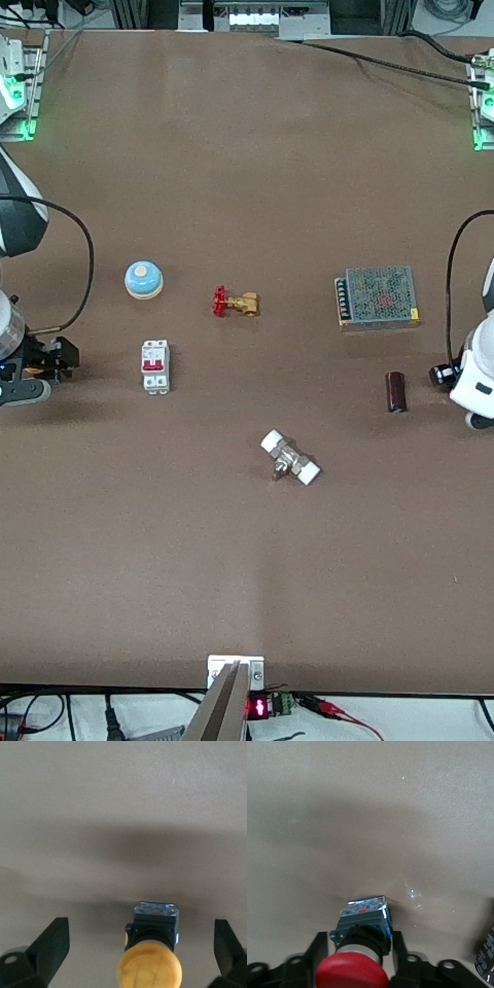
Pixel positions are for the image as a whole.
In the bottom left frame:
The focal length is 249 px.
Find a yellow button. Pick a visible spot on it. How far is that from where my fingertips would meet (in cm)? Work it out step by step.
Where the fingertips would meet: pixel (143, 925), depth ≈ 16.4 cm
Yellow button: pixel (149, 969), depth ≈ 14.3 cm
Forward = object depth − fingertip depth = 14.3 − 16.4 = -2.1 cm
Right of the fingertips ≈ 0.4 cm
Down from the fingertips ≈ 1.8 cm
Total distance = √(forward² + right² + down²) = √((-2.1)² + 0.4² + 1.8²) = 2.8 cm
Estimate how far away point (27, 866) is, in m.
0.220
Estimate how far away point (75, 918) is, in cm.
22.4
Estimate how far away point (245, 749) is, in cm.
20.1
